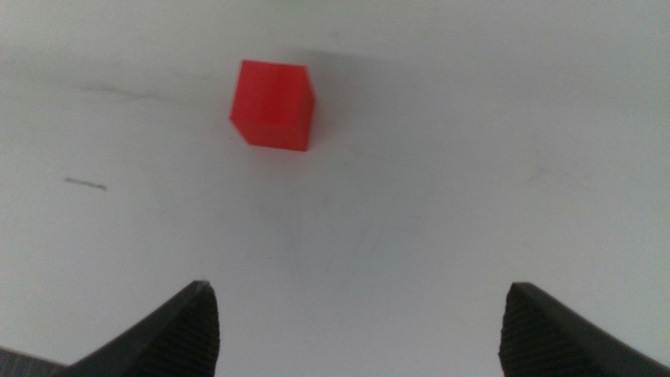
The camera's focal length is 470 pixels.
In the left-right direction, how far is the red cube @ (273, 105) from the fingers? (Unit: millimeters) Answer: left by 51 mm
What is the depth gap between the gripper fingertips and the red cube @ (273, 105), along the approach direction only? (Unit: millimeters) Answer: 240 mm
